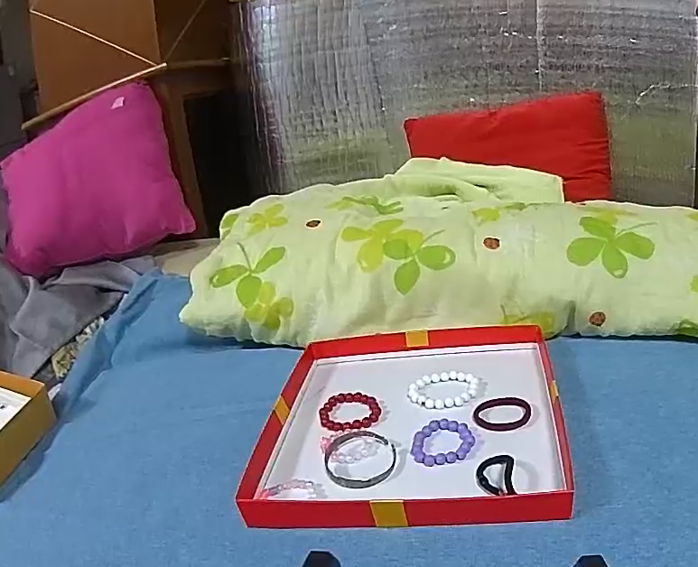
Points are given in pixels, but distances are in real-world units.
Straight-line distance, pixel 478,374 to pixel 484,431: 96 mm.
A string stretched from pixel 358,301 to pixel 382,364 would measure 85 mm.
In this photo, of pixel 391,339 and pixel 484,431, the one closer to the camera is pixel 484,431.
From where the picture was taken, pixel 462,219 is about 678 mm away.
